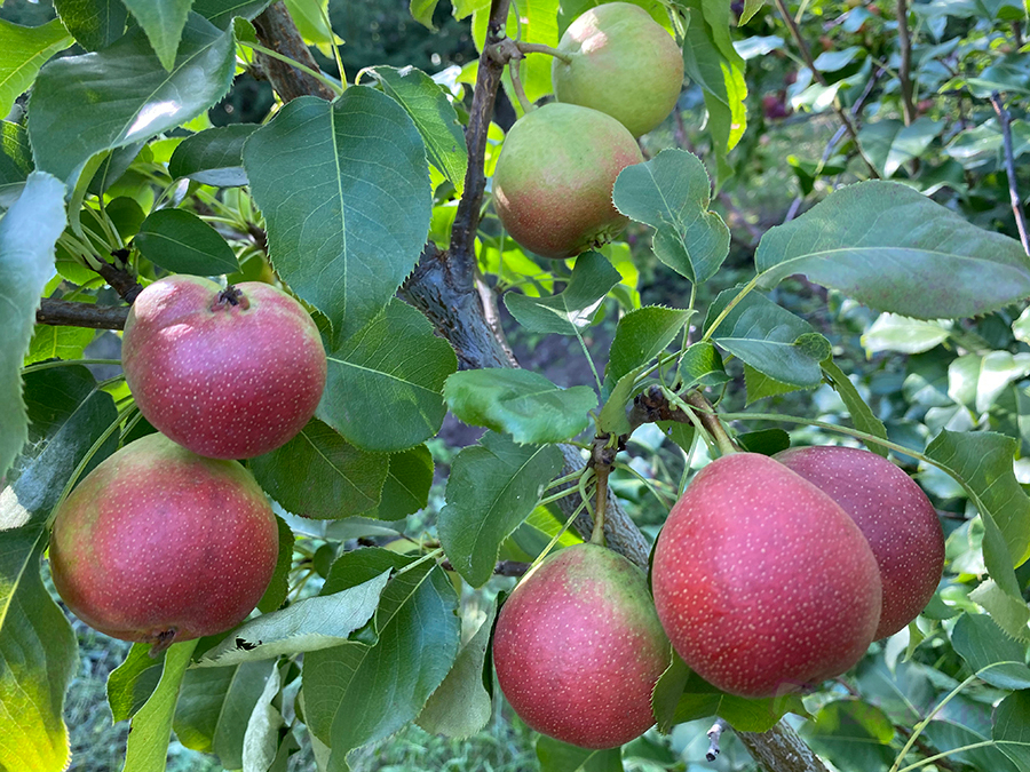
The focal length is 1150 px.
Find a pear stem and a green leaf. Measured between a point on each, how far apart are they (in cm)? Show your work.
Pear stem: pixel (600, 506), depth ~ 42.4 cm
Green leaf: pixel (340, 199), depth ~ 38.8 cm
Difference in the image plane ~ 14.0 cm
Depth difference = 42.4 - 38.8 = 3.6 cm
Total distance = sqrt(difference in the image plane**2 + depth difference**2) = sqrt(14.0**2 + 3.6**2) = 14.5 cm
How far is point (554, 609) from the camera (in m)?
0.39
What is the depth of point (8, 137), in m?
0.41
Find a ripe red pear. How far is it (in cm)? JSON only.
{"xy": [763, 579], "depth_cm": 33.4}
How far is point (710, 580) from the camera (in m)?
0.34
